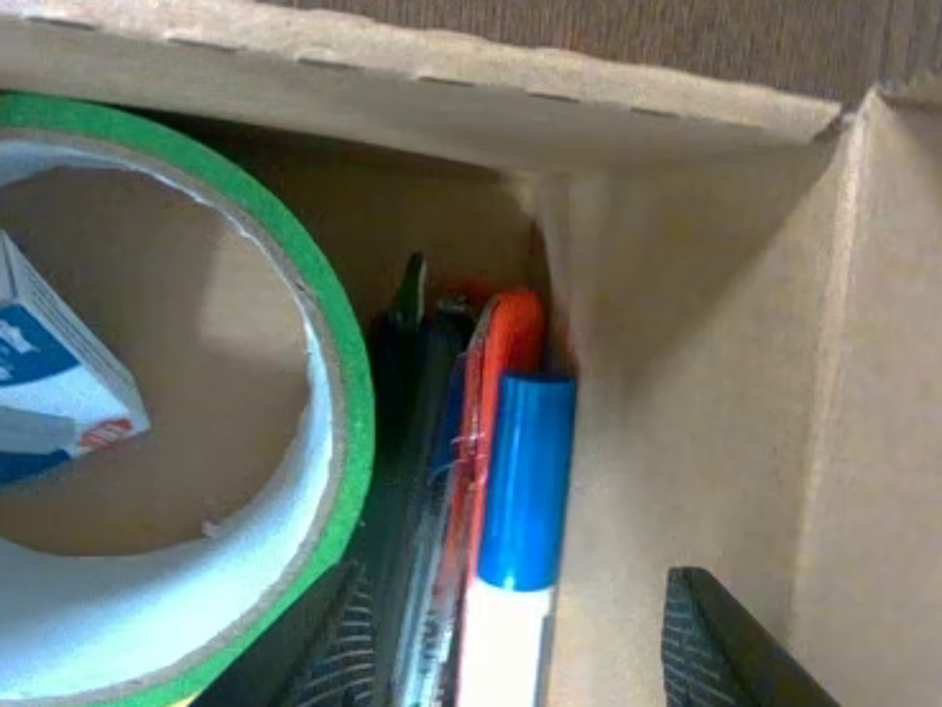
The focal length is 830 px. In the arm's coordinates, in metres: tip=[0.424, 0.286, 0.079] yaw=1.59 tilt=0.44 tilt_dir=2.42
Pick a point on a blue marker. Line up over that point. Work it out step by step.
Blue marker: at (519, 547)
Going straight down, the gripper lands at: (427, 465)
Gap right in the image ≈ 0.015 m
Gap up in the image ≈ -0.014 m
Image right, in the arm's axes = (cos(yaw), sin(yaw)) = (cos(1.59), sin(1.59)) = (-0.019, 1.000)
Image up, in the arm's axes = (-sin(yaw), cos(yaw)) = (-1.000, -0.019)
Move = gap right × image right + gap up × image up = 0.015 × (-0.019, 1.000) + (-0.014) × (-1.000, -0.019) = (0.014, 0.015) m
New position = tip + move = (0.424, 0.286) + (0.014, 0.015) = (0.438, 0.301) m
Distance to move = √(0.014² + 0.015²) = 0.021 m
Lined up before moving (within 0.02 m)? 0.021 ≥ 0.02, so no
